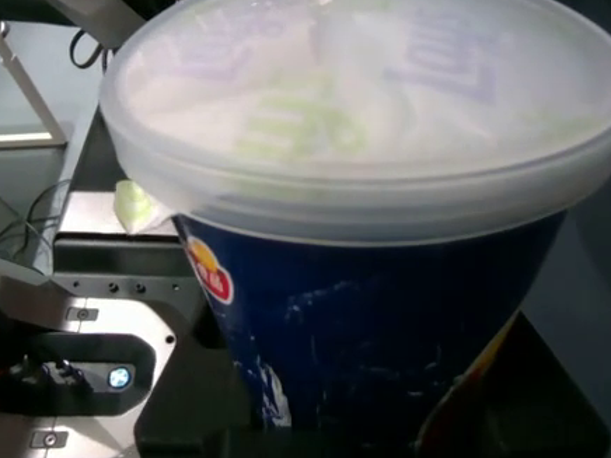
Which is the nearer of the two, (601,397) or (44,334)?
(601,397)

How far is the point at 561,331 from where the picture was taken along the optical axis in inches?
10.18

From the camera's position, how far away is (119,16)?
39.7 cm

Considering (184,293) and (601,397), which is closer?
(601,397)

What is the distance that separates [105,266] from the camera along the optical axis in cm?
41.8

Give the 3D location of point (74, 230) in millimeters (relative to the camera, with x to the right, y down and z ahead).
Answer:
(-210, 1, 416)

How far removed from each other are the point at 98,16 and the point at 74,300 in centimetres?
24.9

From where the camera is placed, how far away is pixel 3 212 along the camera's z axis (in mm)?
1278

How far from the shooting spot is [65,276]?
414mm

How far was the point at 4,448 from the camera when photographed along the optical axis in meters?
0.316

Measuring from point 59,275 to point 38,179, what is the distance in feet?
3.596

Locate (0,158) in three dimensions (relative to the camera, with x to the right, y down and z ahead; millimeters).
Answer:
(-933, -215, 1389)

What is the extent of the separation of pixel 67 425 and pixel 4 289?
0.370 feet

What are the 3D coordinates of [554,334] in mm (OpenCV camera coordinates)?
(141, 59, 257)

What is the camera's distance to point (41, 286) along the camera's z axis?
1.224ft

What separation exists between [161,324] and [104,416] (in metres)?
0.080

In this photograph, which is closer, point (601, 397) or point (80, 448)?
point (601, 397)

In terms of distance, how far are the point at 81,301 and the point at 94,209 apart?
92mm

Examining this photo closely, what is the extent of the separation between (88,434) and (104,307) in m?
0.099

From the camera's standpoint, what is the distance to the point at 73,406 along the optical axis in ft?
1.144

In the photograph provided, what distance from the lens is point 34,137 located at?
1.409 m
